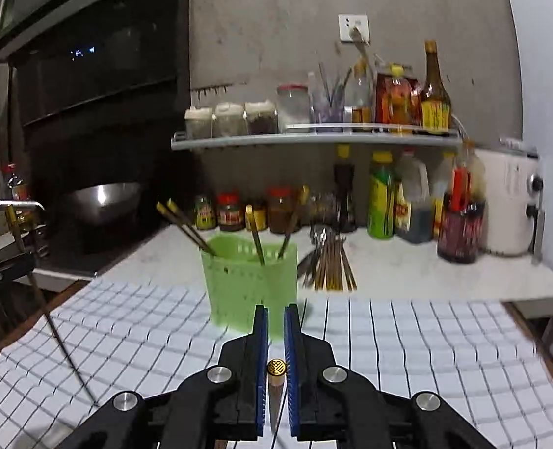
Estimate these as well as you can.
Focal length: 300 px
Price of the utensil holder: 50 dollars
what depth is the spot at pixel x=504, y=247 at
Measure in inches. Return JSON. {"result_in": 25.1}
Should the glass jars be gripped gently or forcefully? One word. Gently
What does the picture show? A robot gripper faces a white tiled counter with a green holder of sticks, with bottles, jars and utensils behind it and a shelf above.
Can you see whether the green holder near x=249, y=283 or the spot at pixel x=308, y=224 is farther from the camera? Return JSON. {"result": "spot at pixel x=308, y=224"}
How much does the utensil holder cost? 50 dollars
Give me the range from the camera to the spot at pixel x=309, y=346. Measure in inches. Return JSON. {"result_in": 3.6}
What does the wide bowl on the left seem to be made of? It seems to be made of metal.
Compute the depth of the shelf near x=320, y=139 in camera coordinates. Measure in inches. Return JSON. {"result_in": 28.7}
